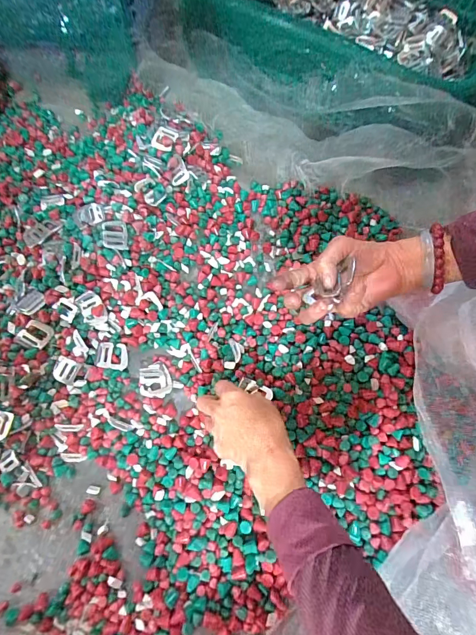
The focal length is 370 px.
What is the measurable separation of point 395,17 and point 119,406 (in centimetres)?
75.4

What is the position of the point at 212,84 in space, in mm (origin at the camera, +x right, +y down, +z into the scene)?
(-39, -363, 566)

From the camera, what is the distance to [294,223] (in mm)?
542

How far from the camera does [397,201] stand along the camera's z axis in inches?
21.57

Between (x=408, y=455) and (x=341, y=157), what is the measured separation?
36.7cm

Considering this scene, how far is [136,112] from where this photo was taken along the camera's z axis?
1.932 feet

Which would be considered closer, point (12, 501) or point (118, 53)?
point (12, 501)

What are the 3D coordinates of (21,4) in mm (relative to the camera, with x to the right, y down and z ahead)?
(-363, -525, 608)

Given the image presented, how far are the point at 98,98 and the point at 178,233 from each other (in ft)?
0.982

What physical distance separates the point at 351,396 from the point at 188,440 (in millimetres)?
214

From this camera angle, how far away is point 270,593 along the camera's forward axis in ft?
1.353

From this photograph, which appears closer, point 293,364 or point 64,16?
point 293,364

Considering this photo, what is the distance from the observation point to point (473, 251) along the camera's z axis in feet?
1.167

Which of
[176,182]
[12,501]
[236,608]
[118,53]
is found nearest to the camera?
[236,608]

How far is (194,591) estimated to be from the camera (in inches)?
16.33

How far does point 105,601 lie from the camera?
0.417 m

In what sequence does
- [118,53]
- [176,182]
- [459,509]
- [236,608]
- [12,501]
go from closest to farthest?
[459,509], [236,608], [12,501], [176,182], [118,53]

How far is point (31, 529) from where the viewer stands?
0.445 m

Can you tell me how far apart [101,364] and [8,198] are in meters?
0.303

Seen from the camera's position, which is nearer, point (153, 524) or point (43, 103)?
point (153, 524)

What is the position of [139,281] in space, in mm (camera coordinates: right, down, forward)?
(-140, -51, 515)

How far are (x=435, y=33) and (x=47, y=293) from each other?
740 millimetres

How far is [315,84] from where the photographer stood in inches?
19.29
